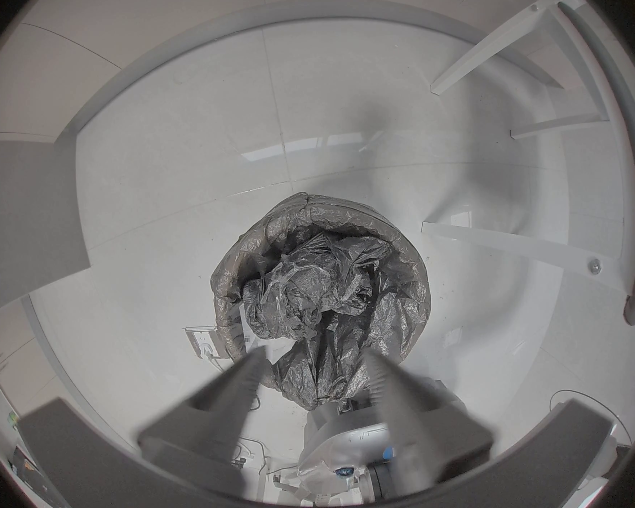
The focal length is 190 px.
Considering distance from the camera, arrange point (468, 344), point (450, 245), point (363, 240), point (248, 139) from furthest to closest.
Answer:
point (468, 344), point (450, 245), point (248, 139), point (363, 240)

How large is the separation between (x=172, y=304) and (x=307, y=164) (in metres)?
0.519

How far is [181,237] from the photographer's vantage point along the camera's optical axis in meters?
0.395

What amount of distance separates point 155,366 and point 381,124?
3.450 ft

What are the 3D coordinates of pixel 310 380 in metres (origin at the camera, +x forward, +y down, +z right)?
(0.200, 0.155, -0.008)

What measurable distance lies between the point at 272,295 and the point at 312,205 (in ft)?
0.299

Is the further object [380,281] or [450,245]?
[450,245]

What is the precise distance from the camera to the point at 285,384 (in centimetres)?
19.7

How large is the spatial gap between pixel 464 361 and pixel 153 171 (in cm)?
118.9

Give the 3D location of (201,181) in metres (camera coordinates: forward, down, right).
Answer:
(0.370, -0.169, -0.267)

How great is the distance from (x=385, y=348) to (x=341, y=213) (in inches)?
6.33

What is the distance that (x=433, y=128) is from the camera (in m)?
0.364

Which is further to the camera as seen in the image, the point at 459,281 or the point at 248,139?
the point at 459,281

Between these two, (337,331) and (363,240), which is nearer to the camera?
(363,240)

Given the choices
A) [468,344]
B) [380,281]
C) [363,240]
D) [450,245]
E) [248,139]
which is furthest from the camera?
[468,344]

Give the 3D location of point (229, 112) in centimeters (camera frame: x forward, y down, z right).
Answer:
(33.7, -32.6, -20.0)

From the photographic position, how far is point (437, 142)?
37.2cm

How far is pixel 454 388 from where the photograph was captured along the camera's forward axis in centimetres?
58.2

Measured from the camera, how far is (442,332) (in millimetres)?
497

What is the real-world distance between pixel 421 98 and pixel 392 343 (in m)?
0.543

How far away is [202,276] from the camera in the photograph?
418 millimetres

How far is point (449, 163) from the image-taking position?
38.7 cm

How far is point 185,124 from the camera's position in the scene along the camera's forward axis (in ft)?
1.093
